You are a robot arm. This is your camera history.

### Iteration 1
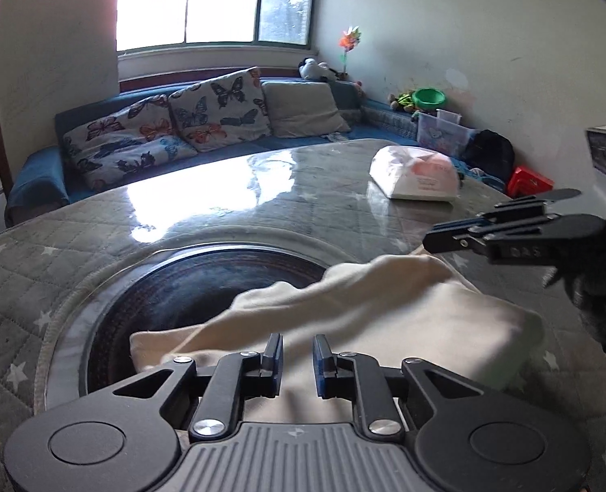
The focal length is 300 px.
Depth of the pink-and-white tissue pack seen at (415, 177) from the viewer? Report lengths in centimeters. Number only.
40.6

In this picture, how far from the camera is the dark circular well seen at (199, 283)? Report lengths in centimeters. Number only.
24.7

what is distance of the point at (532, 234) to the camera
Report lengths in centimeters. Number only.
14.3


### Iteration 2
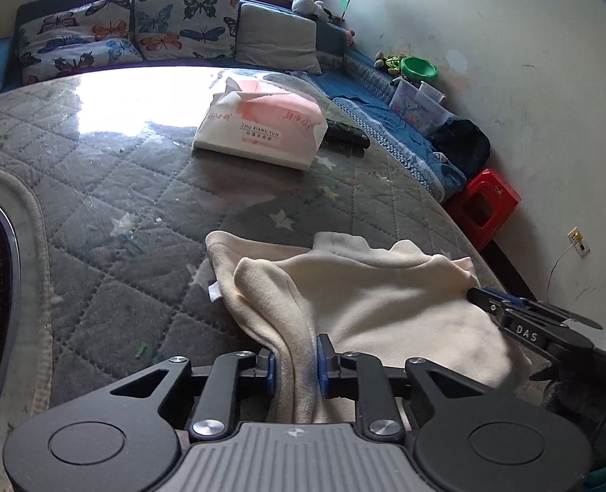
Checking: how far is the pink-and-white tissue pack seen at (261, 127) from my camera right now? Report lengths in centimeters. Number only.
26.8

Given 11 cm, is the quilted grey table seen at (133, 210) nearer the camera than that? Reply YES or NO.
NO

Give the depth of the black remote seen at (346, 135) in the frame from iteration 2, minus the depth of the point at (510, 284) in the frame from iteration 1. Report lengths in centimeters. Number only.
12.1

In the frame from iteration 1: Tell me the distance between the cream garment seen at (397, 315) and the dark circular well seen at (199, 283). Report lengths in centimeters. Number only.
16.4

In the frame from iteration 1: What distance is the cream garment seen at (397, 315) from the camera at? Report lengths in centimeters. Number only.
21.0

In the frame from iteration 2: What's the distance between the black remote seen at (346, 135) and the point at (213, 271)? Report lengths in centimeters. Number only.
29.4

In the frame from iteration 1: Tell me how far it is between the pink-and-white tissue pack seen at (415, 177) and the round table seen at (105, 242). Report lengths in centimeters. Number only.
40.9

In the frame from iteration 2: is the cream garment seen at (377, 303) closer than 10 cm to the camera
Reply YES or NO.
NO

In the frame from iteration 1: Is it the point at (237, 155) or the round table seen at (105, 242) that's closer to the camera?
round table seen at (105, 242)

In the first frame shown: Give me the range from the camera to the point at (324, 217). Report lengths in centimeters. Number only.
35.3

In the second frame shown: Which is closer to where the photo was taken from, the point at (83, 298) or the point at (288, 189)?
point at (83, 298)

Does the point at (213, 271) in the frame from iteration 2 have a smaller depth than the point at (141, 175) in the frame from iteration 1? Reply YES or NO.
YES

